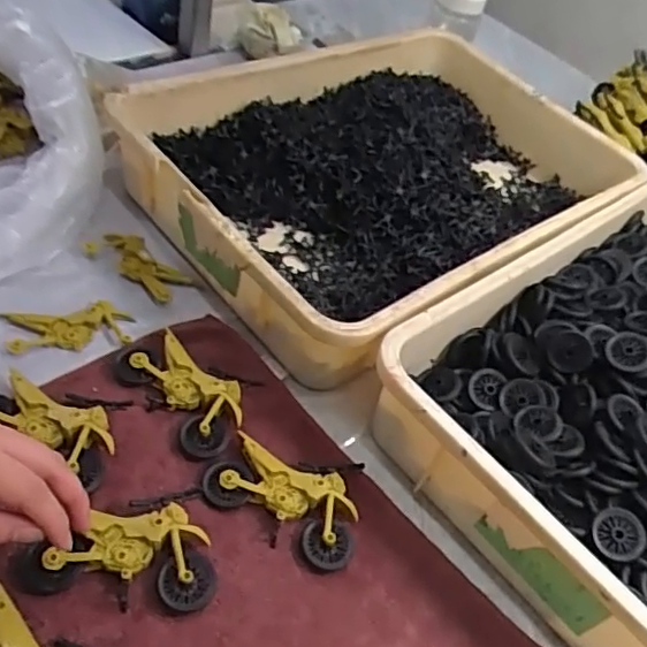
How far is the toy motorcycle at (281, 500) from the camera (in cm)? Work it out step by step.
Endpoints: (238, 431), (344, 566)
Physical span ≈ 12.6 cm
Apparent span = √((344 − 238)² + (566 − 431)²) = 172 px
Focal length ≈ 670 px
Distance = focal length × physical span ÷ apparent span = 670 × 12.6 ÷ 172 = 49.1 cm
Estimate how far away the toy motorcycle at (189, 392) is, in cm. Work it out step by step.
Endpoints: (137, 348), (212, 456)
Physical span ≈ 10.6 cm
Apparent span = √((212 − 137)² + (456 − 348)²) = 131 px
Distance = focal length × physical span ÷ apparent span = 670 × 10.6 ÷ 131 = 54.2 cm
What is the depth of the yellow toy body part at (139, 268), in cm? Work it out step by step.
Endpoints: (84, 243), (169, 300)
Physical span ≈ 9.6 cm
Apparent span = √((169 − 84)² + (300 − 243)²) = 102 px
Distance = focal length × physical span ÷ apparent span = 670 × 9.6 ÷ 102 = 63.1 cm
